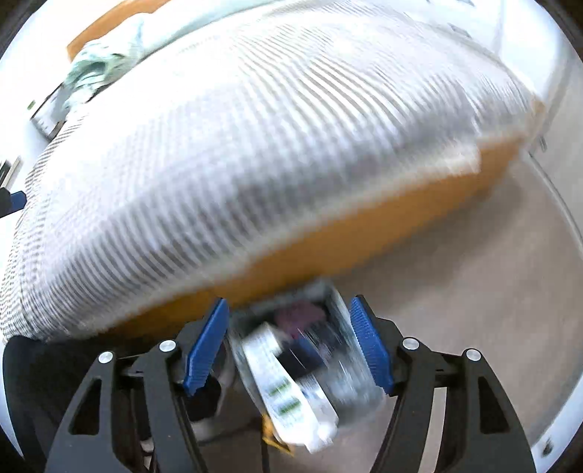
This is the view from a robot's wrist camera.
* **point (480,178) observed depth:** 51cm
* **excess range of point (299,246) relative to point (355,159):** 13cm
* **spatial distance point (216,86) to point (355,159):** 27cm
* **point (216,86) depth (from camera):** 31cm
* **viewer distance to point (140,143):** 27cm
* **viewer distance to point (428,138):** 24cm
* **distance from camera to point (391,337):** 8cm
